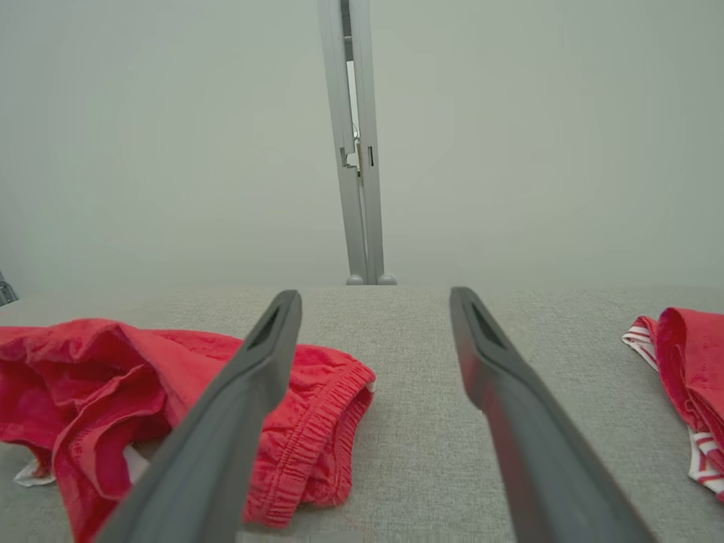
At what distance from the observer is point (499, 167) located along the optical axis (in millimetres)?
661

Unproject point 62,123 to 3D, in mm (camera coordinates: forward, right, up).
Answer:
(747, -623, 308)

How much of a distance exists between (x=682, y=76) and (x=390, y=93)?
1.502ft

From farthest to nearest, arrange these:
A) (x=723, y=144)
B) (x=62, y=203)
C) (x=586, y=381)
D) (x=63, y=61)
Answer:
1. (x=62, y=203)
2. (x=63, y=61)
3. (x=723, y=144)
4. (x=586, y=381)

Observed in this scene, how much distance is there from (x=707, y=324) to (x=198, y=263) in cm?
85.5

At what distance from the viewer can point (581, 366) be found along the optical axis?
0.304 meters

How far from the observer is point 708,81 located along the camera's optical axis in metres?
0.555

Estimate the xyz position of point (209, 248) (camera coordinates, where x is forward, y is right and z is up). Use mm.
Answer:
(825, -340, 51)

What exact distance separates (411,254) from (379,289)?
1.013 feet

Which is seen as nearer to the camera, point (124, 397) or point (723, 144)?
point (124, 397)

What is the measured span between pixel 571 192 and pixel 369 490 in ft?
2.072

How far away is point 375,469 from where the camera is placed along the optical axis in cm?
23.5

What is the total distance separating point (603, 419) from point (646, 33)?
0.606 meters

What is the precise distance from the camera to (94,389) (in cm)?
23.7

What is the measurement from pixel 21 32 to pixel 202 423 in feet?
3.300

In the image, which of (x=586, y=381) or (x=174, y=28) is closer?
(x=586, y=381)

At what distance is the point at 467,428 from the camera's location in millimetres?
256

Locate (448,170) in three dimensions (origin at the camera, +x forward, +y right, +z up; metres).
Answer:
(0.677, 0.156, 0.184)

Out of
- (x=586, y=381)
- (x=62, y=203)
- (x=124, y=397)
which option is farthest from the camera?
(x=62, y=203)

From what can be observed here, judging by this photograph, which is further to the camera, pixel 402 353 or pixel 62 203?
pixel 62 203

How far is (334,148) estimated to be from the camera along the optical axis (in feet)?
2.266

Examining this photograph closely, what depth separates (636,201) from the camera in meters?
0.648

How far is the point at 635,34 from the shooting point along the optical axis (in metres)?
0.546
